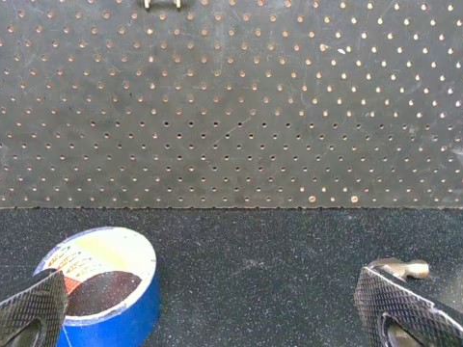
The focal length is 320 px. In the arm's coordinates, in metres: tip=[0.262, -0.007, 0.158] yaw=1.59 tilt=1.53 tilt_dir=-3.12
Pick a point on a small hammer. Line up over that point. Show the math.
Small hammer: pixel (399, 267)
Going straight down, the gripper lands: below the image
Offset right in the image ≈ 0.163 m
Offset up in the image ≈ 0.129 m
Image right, in the arm's axes = (cos(yaw), sin(yaw)) = (cos(1.59), sin(1.59)) = (-0.019, 1.000)
Image up, in the arm's axes = (-sin(yaw), cos(yaw)) = (-1.000, -0.019)
Move = offset right · image right + offset up · image up = 0.163 · (-0.019, 1.000) + 0.129 · (-1.000, -0.019) = (-0.132, 0.161) m
New position = tip + move = (0.262, -0.007) + (-0.132, 0.161) = (0.130, 0.154) m
Distance to move = √((-0.132)² + 0.161²) = 0.208 m
Lined up already (within 0.02 m)? 0.208 ≥ 0.02, so no
